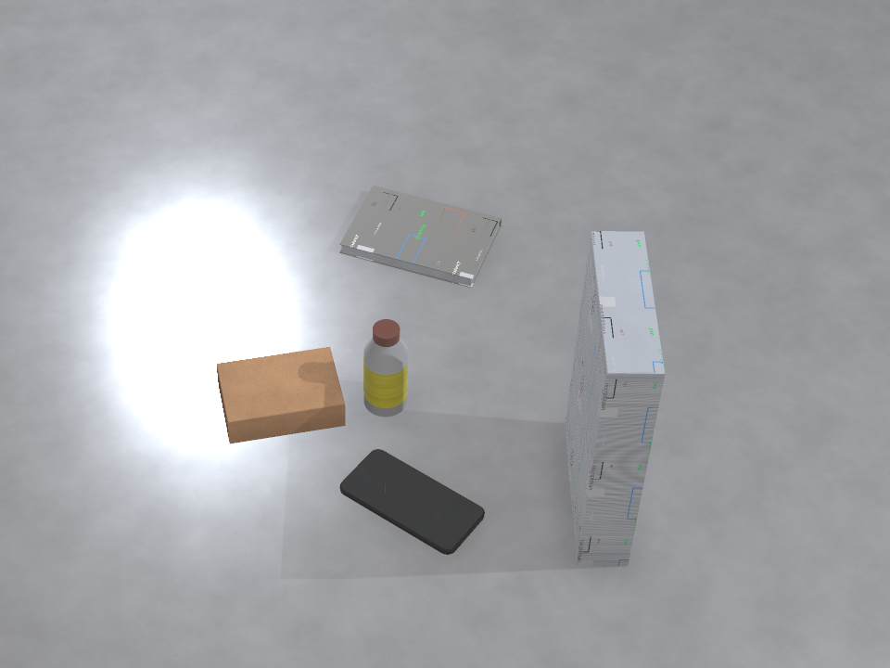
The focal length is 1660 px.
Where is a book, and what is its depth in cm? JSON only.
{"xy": [421, 236], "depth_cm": 206.2}
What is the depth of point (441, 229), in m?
2.07
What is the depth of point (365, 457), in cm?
182.3
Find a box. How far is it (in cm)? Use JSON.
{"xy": [612, 397], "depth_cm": 154.8}
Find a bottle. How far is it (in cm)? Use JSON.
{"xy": [385, 370], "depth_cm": 181.9}
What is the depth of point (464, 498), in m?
1.79
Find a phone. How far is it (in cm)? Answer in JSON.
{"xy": [413, 501], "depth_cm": 178.3}
